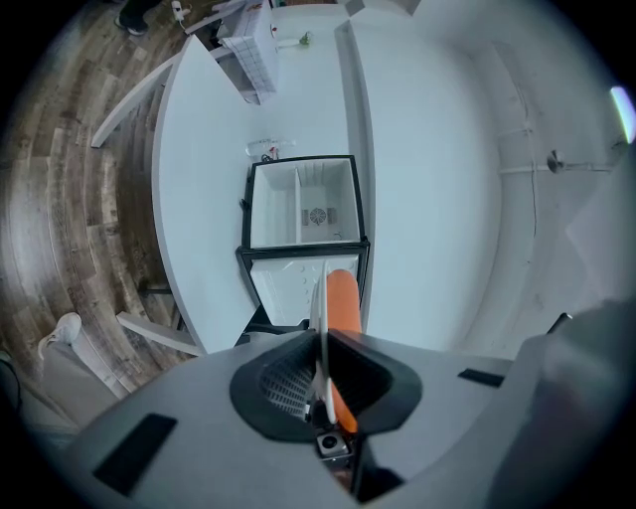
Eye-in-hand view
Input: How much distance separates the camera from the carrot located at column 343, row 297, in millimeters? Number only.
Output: 146
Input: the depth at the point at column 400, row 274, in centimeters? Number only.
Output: 115.3
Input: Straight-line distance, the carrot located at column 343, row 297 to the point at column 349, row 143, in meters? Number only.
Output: 1.263
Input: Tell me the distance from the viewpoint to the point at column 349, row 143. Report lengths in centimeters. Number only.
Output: 99.7
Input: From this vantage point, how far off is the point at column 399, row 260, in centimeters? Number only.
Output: 112.5
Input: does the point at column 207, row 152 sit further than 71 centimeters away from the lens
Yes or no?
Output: no
